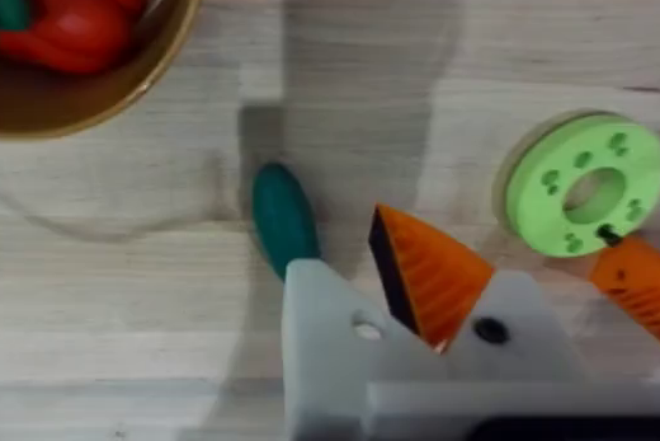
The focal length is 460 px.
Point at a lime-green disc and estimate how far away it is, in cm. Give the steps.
Location: (590, 173)
Edges: (556, 128), (614, 232)
Size in the image = sqrt((614 - 556)^2 + (232 - 128)^2) = 119 px
Actual size ≈ 7.6 cm
Depth = focal length * actual size / size in the image = 460 * 7.6 / 119 = 29.4 cm
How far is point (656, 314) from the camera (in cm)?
27.3
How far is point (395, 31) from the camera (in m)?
0.250
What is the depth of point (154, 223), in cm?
28.0
